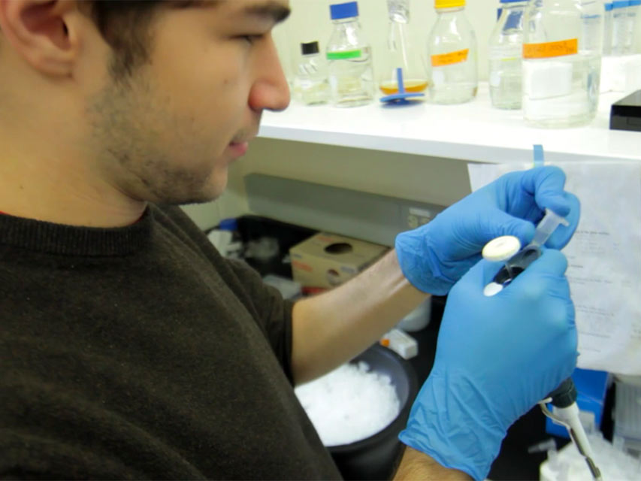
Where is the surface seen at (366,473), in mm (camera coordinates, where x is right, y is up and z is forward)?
(91, -465, 1013)

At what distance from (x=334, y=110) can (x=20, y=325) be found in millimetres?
842

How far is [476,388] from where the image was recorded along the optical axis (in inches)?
24.8

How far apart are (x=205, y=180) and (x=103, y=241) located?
0.14m

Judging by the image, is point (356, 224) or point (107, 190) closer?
point (107, 190)

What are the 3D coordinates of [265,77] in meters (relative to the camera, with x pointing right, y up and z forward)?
(-0.07, 0.20, 0.63)

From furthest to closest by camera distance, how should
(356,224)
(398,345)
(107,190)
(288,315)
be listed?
1. (356,224)
2. (398,345)
3. (288,315)
4. (107,190)

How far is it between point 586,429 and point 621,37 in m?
0.71

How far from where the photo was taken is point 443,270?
828 millimetres

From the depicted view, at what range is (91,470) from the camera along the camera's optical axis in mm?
476

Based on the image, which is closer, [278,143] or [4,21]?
[4,21]

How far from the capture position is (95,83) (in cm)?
53

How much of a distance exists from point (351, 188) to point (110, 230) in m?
1.02

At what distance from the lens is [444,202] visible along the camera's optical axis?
1.32m

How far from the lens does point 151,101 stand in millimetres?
541

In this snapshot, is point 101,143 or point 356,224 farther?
point 356,224

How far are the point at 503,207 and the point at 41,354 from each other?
2.11ft

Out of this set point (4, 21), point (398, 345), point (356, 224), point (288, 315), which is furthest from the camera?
point (356, 224)

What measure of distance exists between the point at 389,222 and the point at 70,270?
3.29ft

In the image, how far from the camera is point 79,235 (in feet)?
1.89

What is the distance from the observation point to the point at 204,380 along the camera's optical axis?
0.65 m

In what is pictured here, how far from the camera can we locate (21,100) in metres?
0.53

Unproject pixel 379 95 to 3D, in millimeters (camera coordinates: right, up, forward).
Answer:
(147, 365, 1277)
